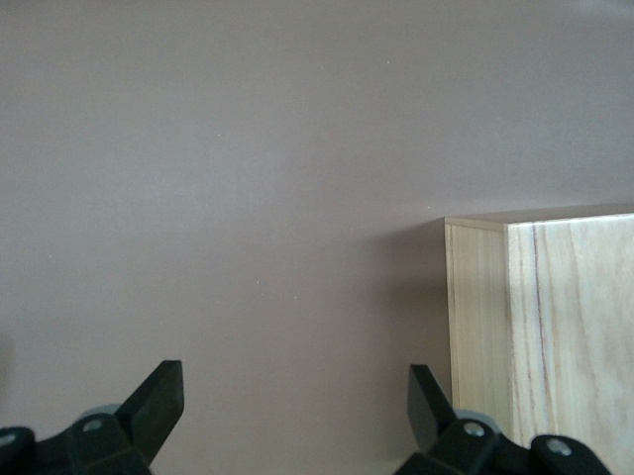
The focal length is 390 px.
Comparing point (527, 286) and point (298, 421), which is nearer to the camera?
point (527, 286)

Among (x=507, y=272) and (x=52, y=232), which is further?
(x=52, y=232)

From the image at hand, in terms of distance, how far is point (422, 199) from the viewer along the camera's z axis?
24.41 inches

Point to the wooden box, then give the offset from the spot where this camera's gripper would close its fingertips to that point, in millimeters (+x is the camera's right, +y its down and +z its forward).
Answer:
(545, 328), offset (258, 33, 254)

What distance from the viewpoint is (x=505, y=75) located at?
60.3 cm

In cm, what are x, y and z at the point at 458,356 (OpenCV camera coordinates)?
(22.4, 18.7, 62.2)

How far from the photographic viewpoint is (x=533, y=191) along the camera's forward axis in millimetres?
618

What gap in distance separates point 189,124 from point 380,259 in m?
0.38

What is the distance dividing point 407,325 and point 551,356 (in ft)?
0.80

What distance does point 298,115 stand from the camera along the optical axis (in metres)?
0.61

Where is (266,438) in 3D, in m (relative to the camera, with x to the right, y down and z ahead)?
(-0.091, 0.339, 0.656)

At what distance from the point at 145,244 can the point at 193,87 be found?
0.27 m

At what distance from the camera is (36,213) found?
0.63 meters

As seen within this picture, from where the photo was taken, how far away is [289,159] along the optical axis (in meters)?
0.62

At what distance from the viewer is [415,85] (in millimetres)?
605

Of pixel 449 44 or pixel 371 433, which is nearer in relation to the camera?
pixel 449 44

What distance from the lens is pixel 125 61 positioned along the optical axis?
0.60 m

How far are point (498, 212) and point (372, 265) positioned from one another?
0.715 feet
